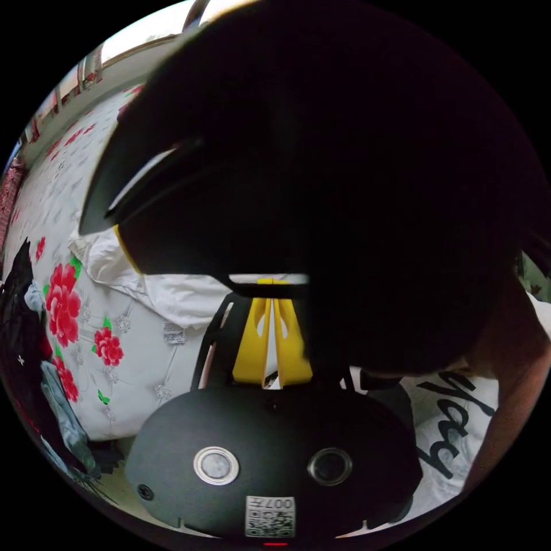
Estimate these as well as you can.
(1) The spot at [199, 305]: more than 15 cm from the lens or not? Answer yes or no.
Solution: Yes.
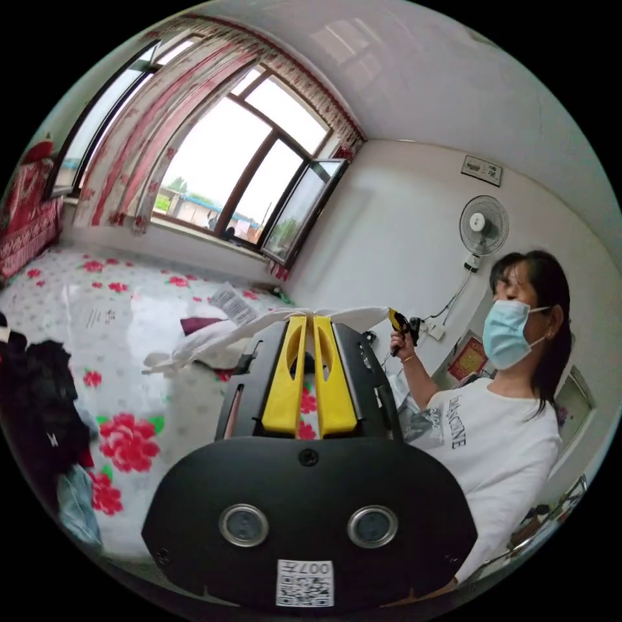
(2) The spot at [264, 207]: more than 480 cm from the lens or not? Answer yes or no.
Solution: No.
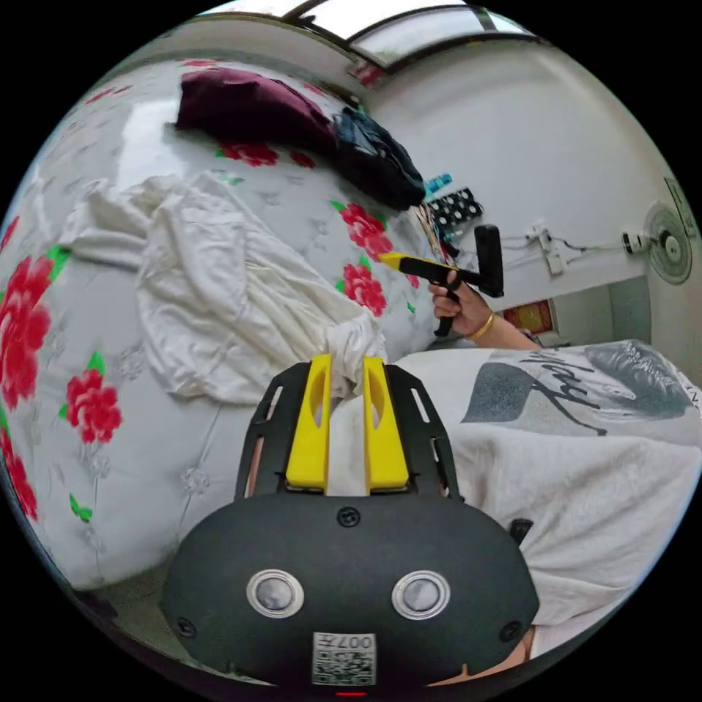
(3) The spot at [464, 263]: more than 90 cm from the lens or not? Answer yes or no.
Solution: Yes.
